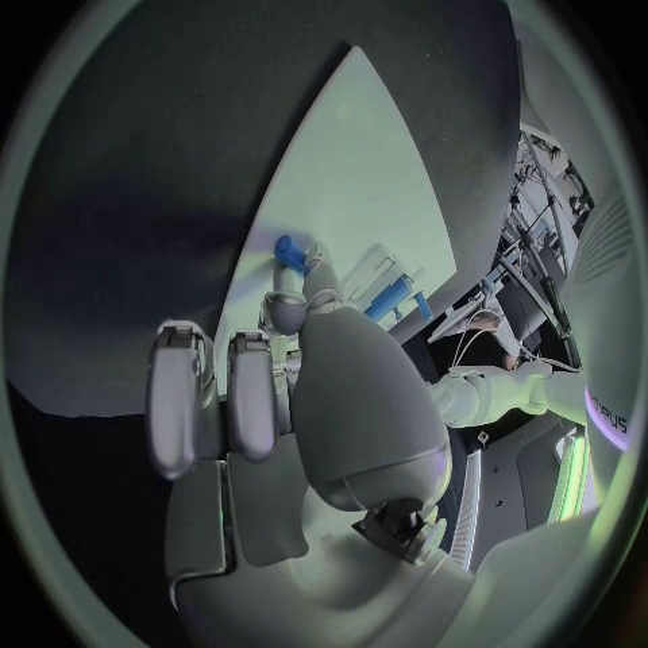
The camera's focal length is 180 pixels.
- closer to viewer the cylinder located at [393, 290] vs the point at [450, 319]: The cylinder located at [393, 290].
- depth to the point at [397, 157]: 0.093 meters.
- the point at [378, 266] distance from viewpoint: 0.160 meters.
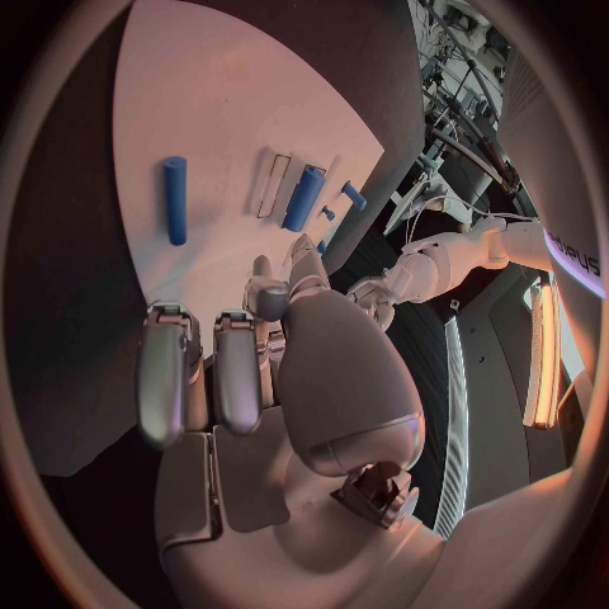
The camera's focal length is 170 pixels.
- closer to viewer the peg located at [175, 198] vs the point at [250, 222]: The peg located at [175, 198].
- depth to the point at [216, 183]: 0.109 meters.
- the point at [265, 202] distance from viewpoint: 0.151 meters.
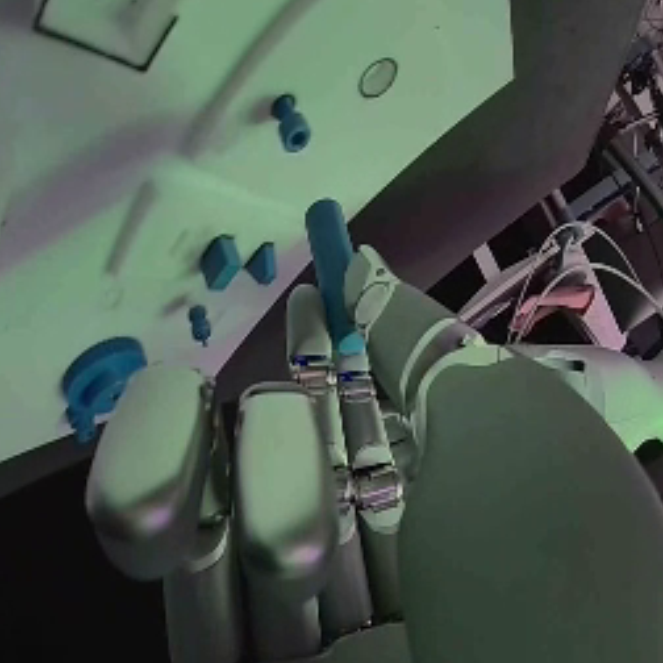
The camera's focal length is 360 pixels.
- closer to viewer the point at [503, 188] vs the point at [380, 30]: The point at [380, 30].
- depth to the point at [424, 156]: 0.269 meters.
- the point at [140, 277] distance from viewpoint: 0.195 meters.
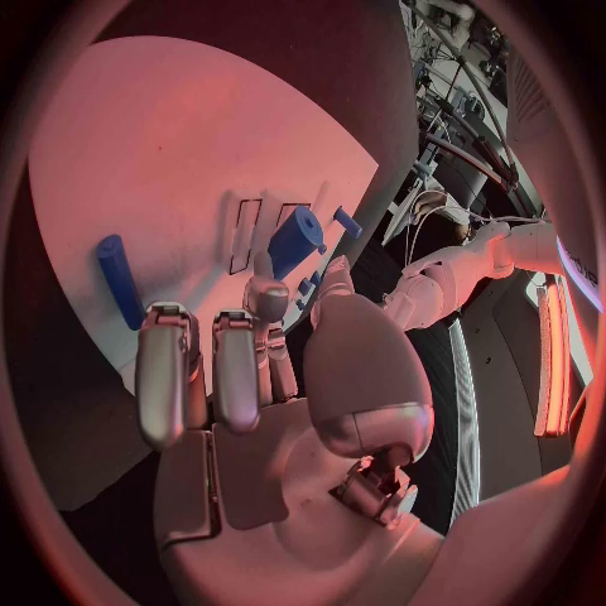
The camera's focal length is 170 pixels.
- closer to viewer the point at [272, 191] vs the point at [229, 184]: The point at [229, 184].
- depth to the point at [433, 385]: 1.354 meters.
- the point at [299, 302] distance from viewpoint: 0.340 meters.
